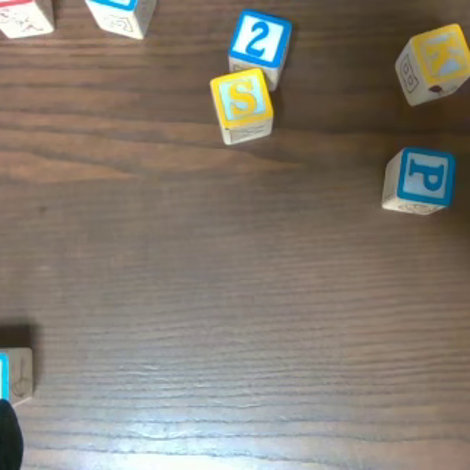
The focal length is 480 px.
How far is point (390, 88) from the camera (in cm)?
29.4
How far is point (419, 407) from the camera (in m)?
0.279
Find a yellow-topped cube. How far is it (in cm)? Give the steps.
Pixel: (240, 88)
Endpoints: (218, 112), (269, 99)
Span in pixels = sqrt((269 - 218)**2 + (112 - 99)**2) = 53 px
True span ~ 2.9 cm
Depth = focal length * true span / span in pixels = 480 * 2.9 / 53 = 26.3 cm
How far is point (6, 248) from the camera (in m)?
0.285
